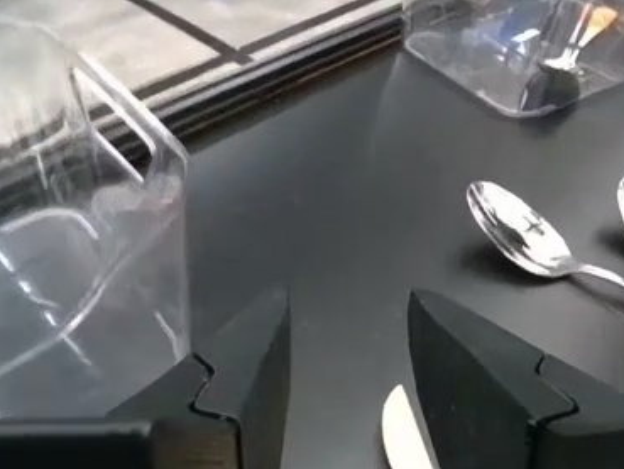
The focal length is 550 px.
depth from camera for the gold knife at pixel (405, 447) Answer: roughly 8.5 in
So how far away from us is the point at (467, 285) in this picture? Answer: roughly 11.2 in
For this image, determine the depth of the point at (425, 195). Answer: roughly 13.1 in
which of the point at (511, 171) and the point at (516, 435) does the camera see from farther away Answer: the point at (511, 171)
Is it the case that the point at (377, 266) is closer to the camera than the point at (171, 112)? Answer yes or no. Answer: yes
